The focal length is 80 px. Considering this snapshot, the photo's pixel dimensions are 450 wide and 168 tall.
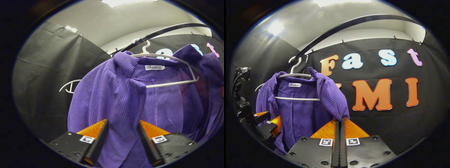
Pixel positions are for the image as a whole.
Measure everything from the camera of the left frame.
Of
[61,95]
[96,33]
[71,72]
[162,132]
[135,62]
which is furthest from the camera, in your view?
[96,33]

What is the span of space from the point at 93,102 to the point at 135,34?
2494 mm

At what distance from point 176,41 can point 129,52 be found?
0.881m

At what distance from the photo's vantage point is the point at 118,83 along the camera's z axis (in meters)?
0.139

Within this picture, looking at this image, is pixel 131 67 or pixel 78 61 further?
pixel 78 61

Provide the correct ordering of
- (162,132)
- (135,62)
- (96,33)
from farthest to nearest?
1. (96,33)
2. (135,62)
3. (162,132)

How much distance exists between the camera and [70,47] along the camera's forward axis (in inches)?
23.07

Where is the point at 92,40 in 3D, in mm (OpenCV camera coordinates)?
(-710, -1634, 2048)

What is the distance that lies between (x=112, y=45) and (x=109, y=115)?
255.0cm

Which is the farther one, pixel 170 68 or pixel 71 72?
pixel 71 72

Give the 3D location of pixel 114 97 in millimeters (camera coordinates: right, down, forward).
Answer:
(3, 28, 134)

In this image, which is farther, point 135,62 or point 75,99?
point 75,99

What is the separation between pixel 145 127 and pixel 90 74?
176mm

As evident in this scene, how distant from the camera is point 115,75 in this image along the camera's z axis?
0.150 metres

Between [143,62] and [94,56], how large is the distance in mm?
846

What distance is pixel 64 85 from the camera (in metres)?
0.323

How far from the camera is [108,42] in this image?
2261 millimetres

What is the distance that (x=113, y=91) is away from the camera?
0.138m

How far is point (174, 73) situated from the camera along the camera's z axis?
147mm

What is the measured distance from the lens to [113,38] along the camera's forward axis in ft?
6.737

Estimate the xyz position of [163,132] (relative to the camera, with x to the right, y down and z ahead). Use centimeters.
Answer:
(5.9, 6.8, 5.5)

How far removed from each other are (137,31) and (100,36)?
47.44 inches

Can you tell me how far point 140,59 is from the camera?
0.522ft
